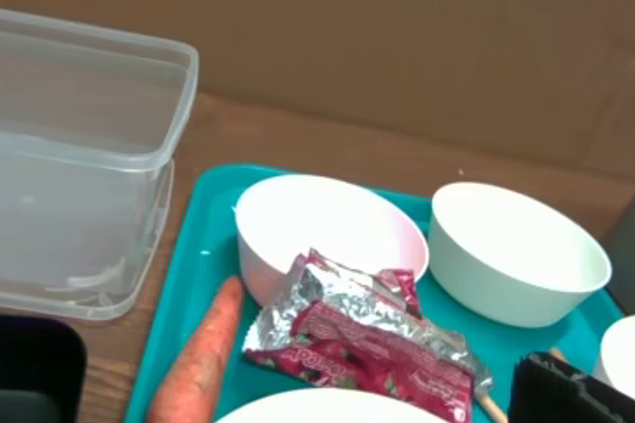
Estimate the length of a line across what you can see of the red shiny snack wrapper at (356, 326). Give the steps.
Actual span: about 11.3 cm
Edge pixels: (273, 301), (482, 366)
Span in pixels = sqrt((482 - 273)^2 + (366 - 301)^2) = 219 px
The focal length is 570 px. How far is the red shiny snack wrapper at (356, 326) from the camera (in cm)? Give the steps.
Distance from the camera = focal length * actual span / span in pixels = 570 * 11.3 / 219 = 29.4 cm
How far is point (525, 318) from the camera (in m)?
0.355
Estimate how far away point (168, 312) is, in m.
0.316
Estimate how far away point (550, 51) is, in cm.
56.5
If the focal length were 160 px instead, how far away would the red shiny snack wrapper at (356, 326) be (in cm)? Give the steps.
Distance from the camera = focal length * actual span / span in pixels = 160 * 11.3 / 219 = 8.3 cm
